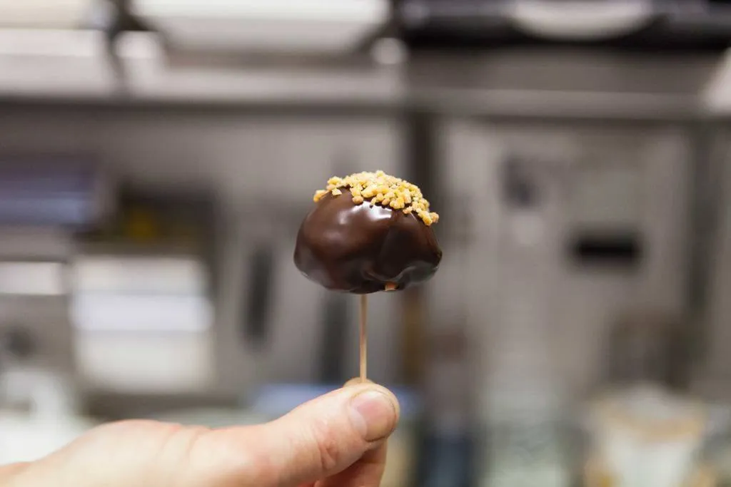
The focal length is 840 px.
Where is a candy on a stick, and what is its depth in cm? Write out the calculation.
Position in the image: (367, 239)
Opposite edges: (321, 284), (419, 190)
Span in pixels = √((419 - 321)² + (284 - 190)²) = 136 px
Actual span ≈ 4.2 cm
Depth = focal length · actual span / span in pixels = 840 · 4.2 / 136 = 25.9 cm
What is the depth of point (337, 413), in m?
0.256
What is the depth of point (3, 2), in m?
0.369
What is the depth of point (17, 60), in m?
0.379
